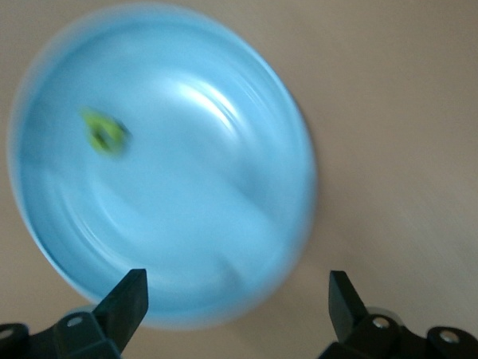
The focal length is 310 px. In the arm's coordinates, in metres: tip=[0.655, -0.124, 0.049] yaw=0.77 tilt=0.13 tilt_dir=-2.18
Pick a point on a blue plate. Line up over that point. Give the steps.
Blue plate: at (239, 215)
Going straight down, the gripper lands at: (249, 258)
Offset right in the image ≈ -0.007 m
Offset up in the image ≈ 0.027 m
Image right, in the arm's axes = (cos(yaw), sin(yaw)) = (cos(0.77), sin(0.77)) = (0.718, 0.696)
Image up, in the arm's axes = (-sin(yaw), cos(yaw)) = (-0.696, 0.718)
Move = offset right × image right + offset up × image up = -0.007 × (0.718, 0.696) + 0.027 × (-0.696, 0.718) = (-0.024, 0.015) m
Goal = tip + move = (0.655, -0.124) + (-0.024, 0.015) = (0.631, -0.109) m
Distance to move = √((-0.024)² + 0.015²) = 0.028 m
Lined up to begin with (within 0.02 m)? 0.028 ≥ 0.02, so no
